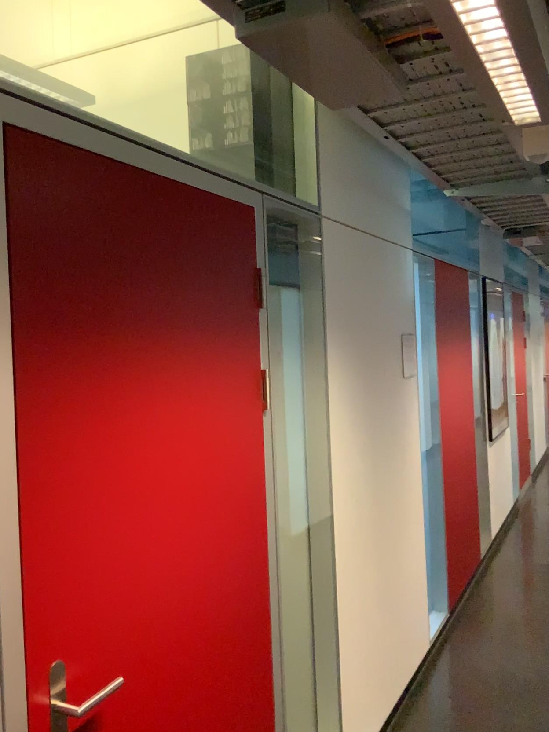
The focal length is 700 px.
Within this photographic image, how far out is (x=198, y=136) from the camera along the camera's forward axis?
2.35 m

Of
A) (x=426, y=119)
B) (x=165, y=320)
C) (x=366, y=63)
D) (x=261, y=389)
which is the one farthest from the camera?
(x=261, y=389)

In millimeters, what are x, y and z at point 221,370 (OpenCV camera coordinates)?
(-142, 11, 1891)

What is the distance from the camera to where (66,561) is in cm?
134

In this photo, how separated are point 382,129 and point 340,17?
0.96 m

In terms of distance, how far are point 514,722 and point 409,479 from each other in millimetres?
1122

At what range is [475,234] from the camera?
4620 mm

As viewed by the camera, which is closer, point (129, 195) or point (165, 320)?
point (129, 195)

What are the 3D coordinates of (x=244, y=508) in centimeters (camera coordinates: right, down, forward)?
(-8, 40, 199)

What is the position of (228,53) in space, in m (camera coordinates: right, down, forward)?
(-0.16, -1.06, 2.35)

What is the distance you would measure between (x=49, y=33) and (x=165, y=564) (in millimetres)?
2502

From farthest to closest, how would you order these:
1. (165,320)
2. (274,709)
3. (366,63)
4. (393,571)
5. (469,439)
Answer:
(469,439) > (393,571) > (274,709) > (165,320) > (366,63)

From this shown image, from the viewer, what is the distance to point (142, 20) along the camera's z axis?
2.86 metres

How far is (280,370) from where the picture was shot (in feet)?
8.12

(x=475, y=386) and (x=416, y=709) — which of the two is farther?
(x=475, y=386)

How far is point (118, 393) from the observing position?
4.87 ft

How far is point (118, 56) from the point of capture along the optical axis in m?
2.92

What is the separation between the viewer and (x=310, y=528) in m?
2.53

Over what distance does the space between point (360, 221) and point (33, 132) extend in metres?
1.84

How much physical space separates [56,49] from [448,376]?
9.14ft

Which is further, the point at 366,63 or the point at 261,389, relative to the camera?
the point at 261,389

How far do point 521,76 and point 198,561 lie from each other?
4.47 feet

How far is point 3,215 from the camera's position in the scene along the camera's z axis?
46.7 inches
